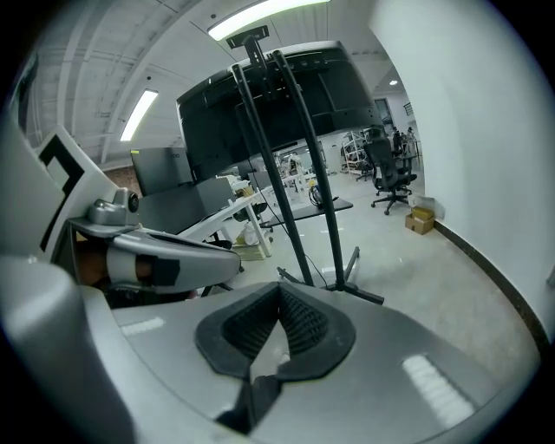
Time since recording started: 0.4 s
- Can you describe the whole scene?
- A grey gripper with black textured jaws fills the bottom of a wide, curved view of an indoor workspace. Behind it stands a large dark screen on a stand with two black poles, with desks to the left and a black office chair and small cardboard boxes near the white wall on the right. The floor is pale and shiny, and bright strip lights hang from the ceiling.
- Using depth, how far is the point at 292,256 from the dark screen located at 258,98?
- about 134.0 cm
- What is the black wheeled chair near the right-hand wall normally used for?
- It is used for sitting on, usually at a desk.
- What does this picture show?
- It shows a fisheye view of a bright office or workshop, with a gripper in the foreground and a large screen on a stand beyond it.
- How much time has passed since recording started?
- 0.4 seconds
